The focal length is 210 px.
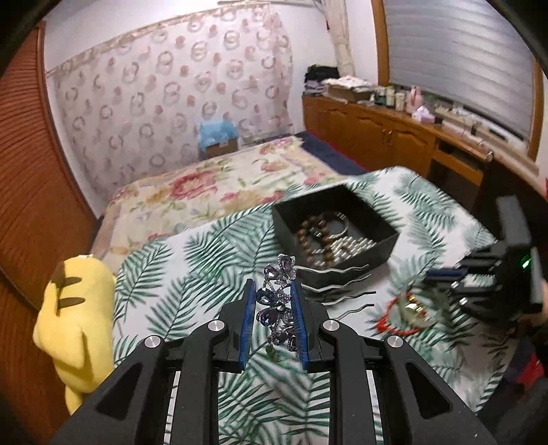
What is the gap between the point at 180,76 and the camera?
1.353 meters

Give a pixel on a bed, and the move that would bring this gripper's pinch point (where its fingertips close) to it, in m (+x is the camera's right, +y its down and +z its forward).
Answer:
[206,188], offset (-0.352, -0.269, 0.911)

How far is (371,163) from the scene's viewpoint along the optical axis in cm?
153.0

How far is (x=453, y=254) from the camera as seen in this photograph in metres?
0.254

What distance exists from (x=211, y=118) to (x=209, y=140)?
0.750 feet

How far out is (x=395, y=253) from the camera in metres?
0.277

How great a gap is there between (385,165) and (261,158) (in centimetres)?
95.2

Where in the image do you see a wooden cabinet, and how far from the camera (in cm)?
(394, 134), 120.0 cm

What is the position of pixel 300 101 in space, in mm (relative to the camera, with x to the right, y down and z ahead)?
(291, -1452, 1981)

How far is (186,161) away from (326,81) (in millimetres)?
1547

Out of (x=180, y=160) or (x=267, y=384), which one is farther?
(x=180, y=160)

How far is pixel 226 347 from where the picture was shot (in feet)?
0.230

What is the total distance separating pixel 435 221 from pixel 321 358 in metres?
0.388

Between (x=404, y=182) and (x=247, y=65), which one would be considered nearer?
(x=404, y=182)

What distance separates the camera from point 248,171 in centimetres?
113.4

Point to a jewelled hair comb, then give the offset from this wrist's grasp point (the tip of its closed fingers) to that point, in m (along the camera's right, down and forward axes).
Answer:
(275,306), offset (0.002, 0.010, -0.009)

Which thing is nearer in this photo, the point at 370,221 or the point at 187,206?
the point at 370,221

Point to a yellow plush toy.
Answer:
(75, 314)

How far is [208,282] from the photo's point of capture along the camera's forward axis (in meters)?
0.277

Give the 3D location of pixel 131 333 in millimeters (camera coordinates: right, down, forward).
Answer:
(-197, 139, 218)

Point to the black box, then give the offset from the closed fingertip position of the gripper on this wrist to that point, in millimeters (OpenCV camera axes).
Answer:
(390,240), offset (143, -26, 98)

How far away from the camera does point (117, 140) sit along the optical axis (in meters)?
1.406
